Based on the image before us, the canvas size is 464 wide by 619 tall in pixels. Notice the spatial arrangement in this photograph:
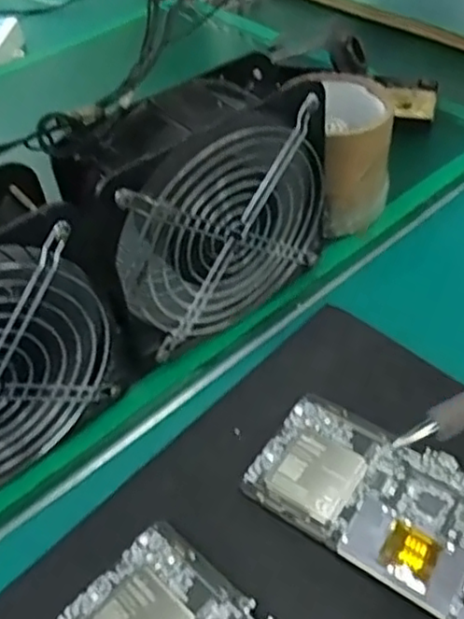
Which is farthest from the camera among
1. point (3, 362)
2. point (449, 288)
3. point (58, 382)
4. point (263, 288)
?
point (449, 288)

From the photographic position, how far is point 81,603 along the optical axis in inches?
12.86

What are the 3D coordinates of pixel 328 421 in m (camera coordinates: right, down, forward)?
(0.055, 0.063, 0.378)

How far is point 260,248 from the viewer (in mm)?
399

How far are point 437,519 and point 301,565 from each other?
0.072m

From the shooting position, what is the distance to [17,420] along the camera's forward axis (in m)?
0.344

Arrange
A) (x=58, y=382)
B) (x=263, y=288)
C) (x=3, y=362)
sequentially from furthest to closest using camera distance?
(x=263, y=288), (x=58, y=382), (x=3, y=362)

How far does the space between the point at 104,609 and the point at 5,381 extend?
117 millimetres

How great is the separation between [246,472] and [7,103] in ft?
2.011

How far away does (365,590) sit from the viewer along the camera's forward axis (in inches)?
12.57

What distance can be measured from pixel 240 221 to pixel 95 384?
0.403 ft

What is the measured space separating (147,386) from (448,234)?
28.6 cm

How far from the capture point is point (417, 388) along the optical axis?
15.68 inches

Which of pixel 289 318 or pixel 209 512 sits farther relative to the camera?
pixel 289 318

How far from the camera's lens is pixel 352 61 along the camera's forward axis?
0.549 metres

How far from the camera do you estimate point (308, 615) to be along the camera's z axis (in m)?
0.313

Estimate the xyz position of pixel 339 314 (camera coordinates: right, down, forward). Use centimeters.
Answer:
(7.1, 0.2, 43.3)

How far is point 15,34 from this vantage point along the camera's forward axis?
0.777 metres

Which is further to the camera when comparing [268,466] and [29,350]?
[268,466]

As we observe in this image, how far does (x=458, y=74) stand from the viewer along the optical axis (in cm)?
70.9

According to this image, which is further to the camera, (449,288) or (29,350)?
(449,288)

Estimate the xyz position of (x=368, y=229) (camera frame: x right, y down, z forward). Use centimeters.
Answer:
(10.2, -6.0, 48.3)

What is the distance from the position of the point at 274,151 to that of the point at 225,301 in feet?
0.331
